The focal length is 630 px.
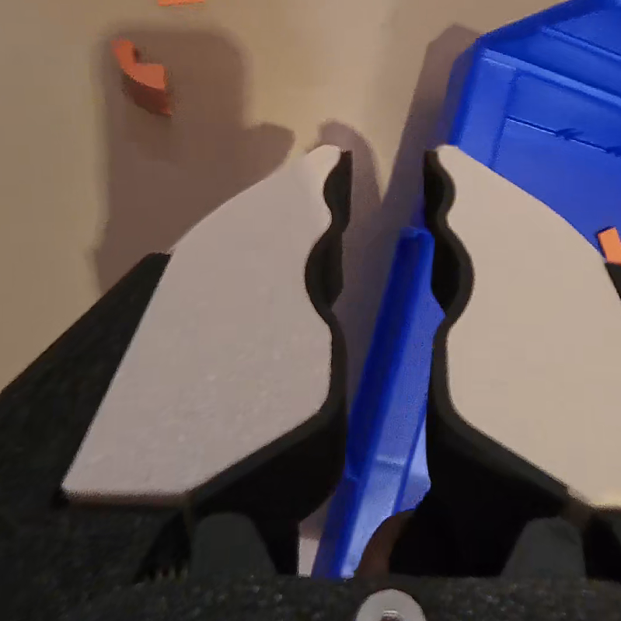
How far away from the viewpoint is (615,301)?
85 mm

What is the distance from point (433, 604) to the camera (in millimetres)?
56

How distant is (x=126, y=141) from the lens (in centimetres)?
22.4

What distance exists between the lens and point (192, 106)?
223 mm

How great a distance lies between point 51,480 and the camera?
73 millimetres

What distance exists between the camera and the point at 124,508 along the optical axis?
7.0 cm

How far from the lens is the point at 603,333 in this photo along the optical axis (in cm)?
8.1

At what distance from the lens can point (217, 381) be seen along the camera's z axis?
80 millimetres
